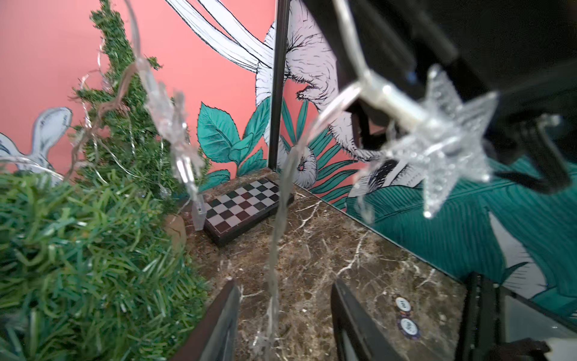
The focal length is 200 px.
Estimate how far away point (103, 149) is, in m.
0.31
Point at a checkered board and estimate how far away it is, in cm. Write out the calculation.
Pixel: (246, 206)
Edge pixels: (204, 230), (277, 185)
Span in pixels = sqrt((277 - 204)**2 + (230 - 185)**2) = 86 px
Physical span ~ 27.4 cm
Depth = focal length * physical span / span in pixels = 200 * 27.4 / 86 = 63.7 cm
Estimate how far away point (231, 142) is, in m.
0.75
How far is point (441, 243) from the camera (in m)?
0.54
